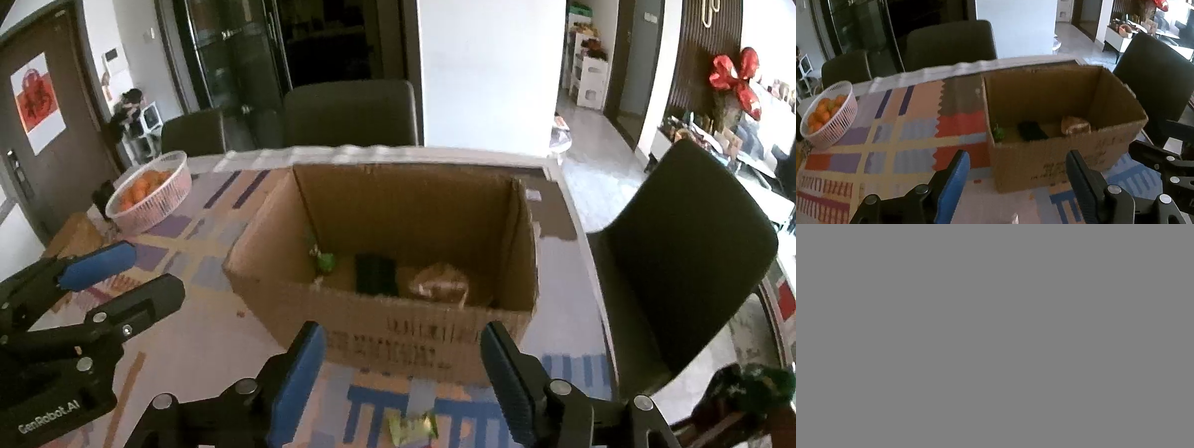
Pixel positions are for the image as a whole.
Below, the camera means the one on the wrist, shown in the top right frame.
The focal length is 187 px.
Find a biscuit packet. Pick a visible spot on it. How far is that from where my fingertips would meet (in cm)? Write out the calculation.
Where the fingertips would meet: pixel (1017, 154), depth ≈ 13.1 cm
Biscuit packet: pixel (1074, 125), depth ≈ 34.4 cm
Forward = object depth - fingertip depth = 34.4 - 13.1 = 21.3 cm
Right of the fingertips ≈ 10.9 cm
Down from the fingertips ≈ 0.4 cm
Total distance = √(forward² + right² + down²) = √(21.3² + 10.9² + 0.4²) = 23.9 cm
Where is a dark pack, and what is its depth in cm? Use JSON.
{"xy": [1032, 131], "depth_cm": 37.2}
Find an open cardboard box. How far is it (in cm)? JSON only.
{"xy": [1059, 166], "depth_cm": 25.5}
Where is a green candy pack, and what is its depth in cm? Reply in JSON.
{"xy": [1000, 132], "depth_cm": 35.8}
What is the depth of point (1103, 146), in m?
0.24
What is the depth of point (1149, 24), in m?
1.96
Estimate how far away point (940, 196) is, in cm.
7.3
